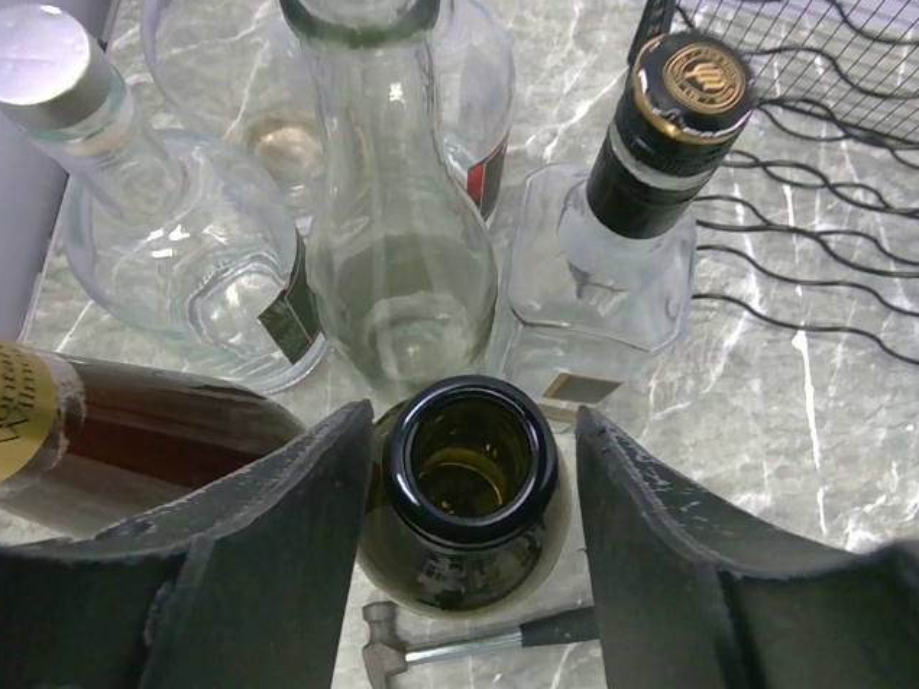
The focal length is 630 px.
Query: Of the statements the wine bottle at [74, 439] is nearer or the black tool handle at [568, 627] is nearer, regarding closeness to the lens, which one is an error?
Result: The black tool handle is nearer
Query: If this photo were rotated 90 degrees counterclockwise, would the wine bottle at [74, 439] end up nearer the top or bottom?
Result: Bottom
Query: From the camera's view, which side of the black tool handle at [568, 627], left or right, is nearer to the gripper?
Result: Left
Query: If the wine bottle at [74, 439] were pushed directly away from the black tool handle at [568, 627], would it move to the right or left in the image?
Result: Left
Query: Adding atmospheric haze in post, where far objects fade toward gray, which of the wine bottle at [74, 439] or the black tool handle at [568, 627] would keep more of its original color?
Result: The wine bottle
